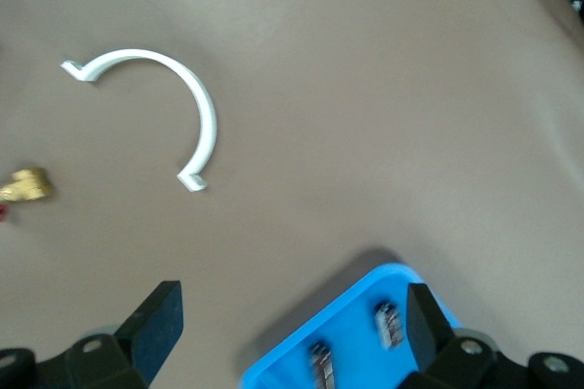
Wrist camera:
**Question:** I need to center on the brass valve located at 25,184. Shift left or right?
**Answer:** left

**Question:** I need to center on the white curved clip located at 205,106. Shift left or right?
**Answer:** left

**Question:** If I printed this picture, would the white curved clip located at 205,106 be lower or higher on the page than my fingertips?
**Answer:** Higher

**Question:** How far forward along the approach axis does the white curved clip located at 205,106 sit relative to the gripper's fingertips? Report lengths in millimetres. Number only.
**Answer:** 266

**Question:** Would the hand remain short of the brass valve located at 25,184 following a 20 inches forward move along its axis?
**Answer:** No

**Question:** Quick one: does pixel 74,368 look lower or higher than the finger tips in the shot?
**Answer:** Lower

